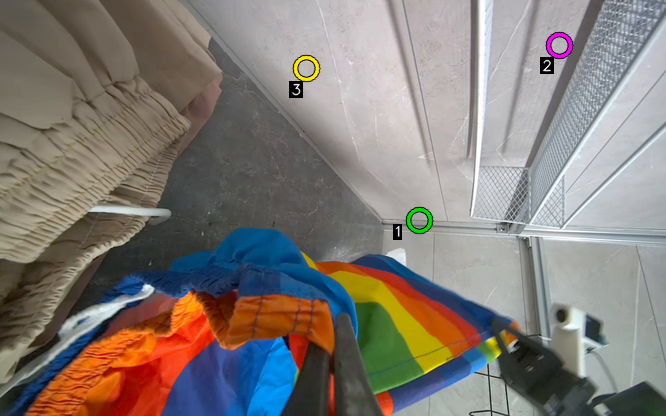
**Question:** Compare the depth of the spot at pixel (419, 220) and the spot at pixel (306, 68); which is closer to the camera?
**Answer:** The spot at pixel (306, 68).

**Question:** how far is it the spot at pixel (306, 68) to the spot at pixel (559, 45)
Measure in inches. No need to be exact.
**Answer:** 12 inches.

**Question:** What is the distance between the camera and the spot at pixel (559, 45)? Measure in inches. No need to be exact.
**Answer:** 10 inches.

